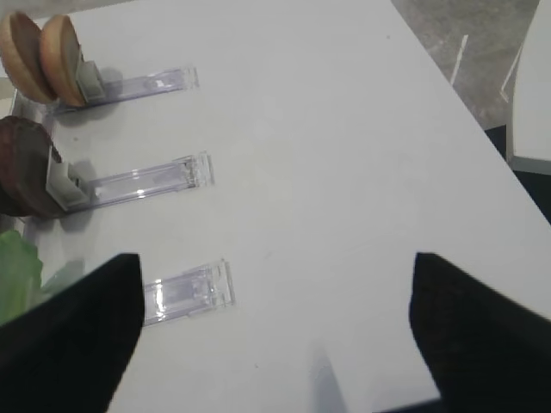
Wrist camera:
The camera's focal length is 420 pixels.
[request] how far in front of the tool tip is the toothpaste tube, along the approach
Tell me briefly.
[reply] I can't find the toothpaste tube in this picture.
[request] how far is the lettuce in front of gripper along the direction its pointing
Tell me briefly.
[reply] 147 mm ahead.
